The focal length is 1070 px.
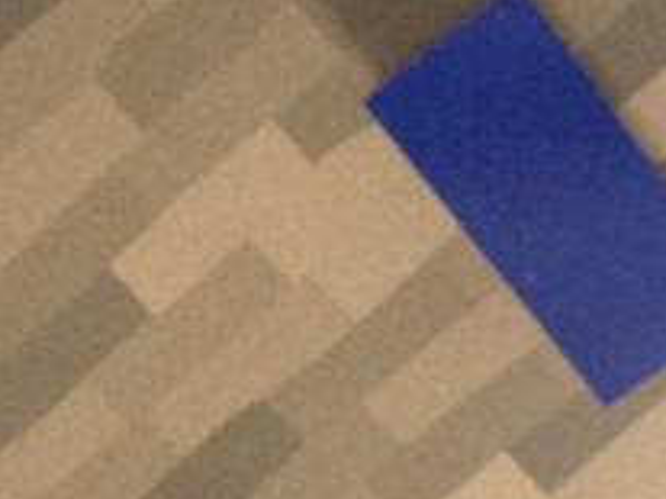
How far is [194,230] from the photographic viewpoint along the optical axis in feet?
0.886

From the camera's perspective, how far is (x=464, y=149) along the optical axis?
0.220 metres

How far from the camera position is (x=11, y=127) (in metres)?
0.268

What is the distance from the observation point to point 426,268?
10.45 inches

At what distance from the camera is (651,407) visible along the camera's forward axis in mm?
269

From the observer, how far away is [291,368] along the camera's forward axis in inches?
10.95

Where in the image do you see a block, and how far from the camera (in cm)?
(555, 191), 22.1 cm

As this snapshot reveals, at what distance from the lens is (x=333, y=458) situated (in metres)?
0.284
